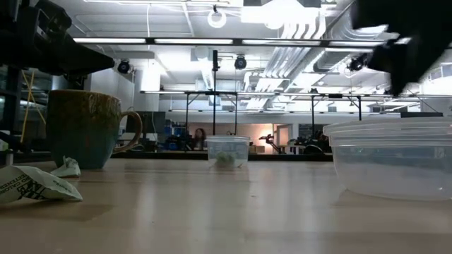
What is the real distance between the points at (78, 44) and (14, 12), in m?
0.120
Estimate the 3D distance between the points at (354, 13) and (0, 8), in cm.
52.8
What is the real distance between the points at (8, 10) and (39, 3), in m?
0.049
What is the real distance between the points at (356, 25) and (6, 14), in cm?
53.3
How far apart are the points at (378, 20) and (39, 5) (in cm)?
51.1
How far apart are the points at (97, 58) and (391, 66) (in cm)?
44.7
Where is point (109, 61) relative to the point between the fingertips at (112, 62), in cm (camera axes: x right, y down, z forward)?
0.2, 0.3, -1.3
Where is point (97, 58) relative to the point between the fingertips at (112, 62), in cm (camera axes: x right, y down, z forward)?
-1.5, -0.1, -2.3
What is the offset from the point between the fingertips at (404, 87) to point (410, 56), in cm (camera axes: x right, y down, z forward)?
-0.6, -3.1, -1.7
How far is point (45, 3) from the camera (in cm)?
37.2
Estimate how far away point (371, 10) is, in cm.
29.8
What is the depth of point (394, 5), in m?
0.288
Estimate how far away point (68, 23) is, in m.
0.418
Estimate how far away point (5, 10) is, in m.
0.362
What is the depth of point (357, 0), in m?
0.300
